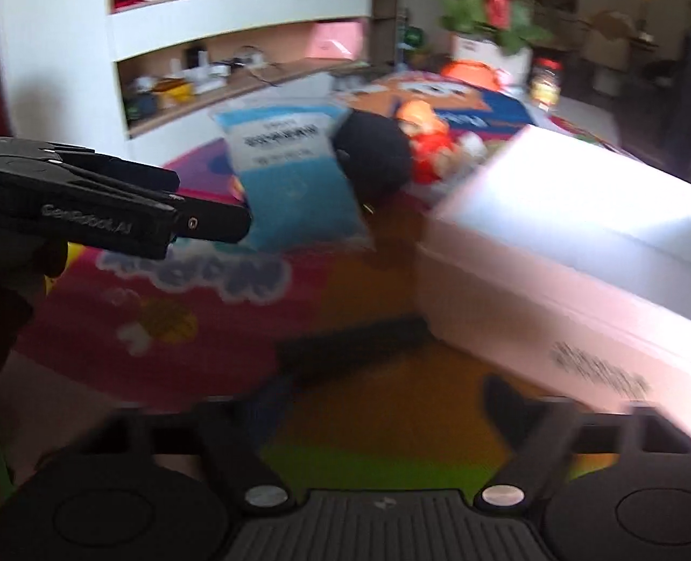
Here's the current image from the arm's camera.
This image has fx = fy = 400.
If I'm looking through this camera, how far away is the surface at (365, 462)? Tell me briefly.
It's roughly 0.16 m from the lens.
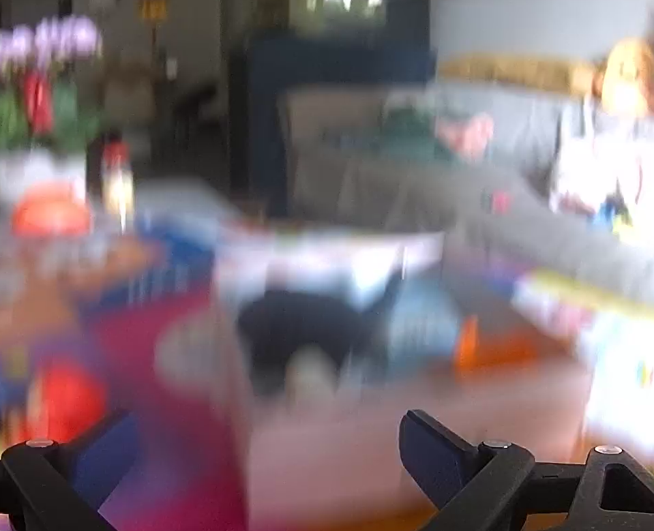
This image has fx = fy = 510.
If I'm looking through this camera, how far away is the surface at (159, 431)? Tell me briefly.
It's roughly 0.28 m from the lens.
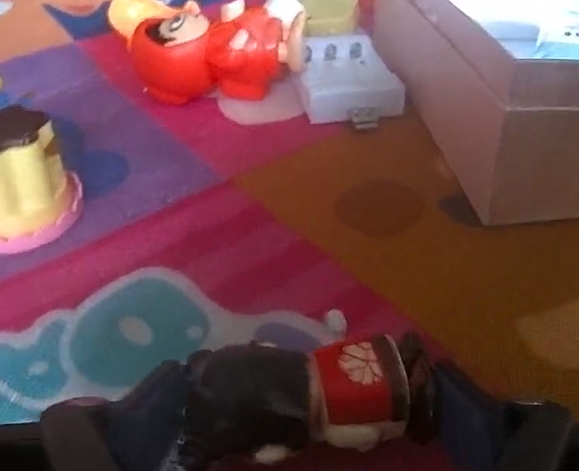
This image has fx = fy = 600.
If I'm looking through this camera, how far away is the surface at (53, 327)? Tell me briefly.
It's roughly 0.19 m from the lens.
